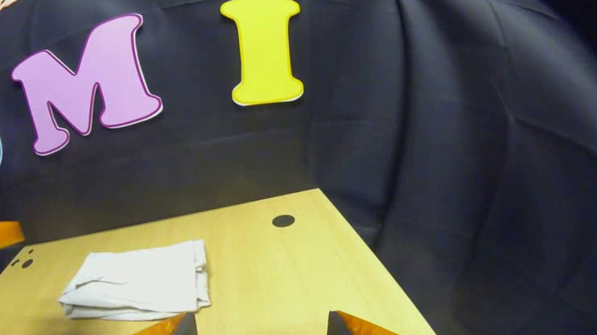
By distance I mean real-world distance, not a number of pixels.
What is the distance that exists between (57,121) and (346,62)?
71.8cm

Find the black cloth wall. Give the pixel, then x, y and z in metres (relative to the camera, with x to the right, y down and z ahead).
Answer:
(467, 153), at (0.447, -0.061, 0.577)

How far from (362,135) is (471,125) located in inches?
12.25

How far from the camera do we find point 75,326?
26.4 cm

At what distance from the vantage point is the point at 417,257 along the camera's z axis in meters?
0.703

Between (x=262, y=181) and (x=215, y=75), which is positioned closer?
(x=215, y=75)

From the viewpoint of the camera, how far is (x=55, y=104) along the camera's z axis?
1.240ft

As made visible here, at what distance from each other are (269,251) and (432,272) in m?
0.548

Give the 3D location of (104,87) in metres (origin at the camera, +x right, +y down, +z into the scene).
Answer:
(-0.401, -0.223, 0.417)

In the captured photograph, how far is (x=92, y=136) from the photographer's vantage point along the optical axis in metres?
0.462

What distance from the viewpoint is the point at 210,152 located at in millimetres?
607

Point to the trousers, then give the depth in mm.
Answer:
[139, 283], 365 mm

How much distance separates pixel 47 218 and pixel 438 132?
1.172 metres

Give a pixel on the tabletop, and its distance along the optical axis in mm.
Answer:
[258,290], 395 mm

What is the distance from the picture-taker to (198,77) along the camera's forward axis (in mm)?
498

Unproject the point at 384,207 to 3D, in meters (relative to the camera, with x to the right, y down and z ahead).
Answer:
(0.274, 0.133, 0.769)

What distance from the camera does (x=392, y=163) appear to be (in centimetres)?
73.0

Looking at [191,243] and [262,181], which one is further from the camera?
[262,181]

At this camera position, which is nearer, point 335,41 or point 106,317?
point 106,317

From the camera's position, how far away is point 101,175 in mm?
518
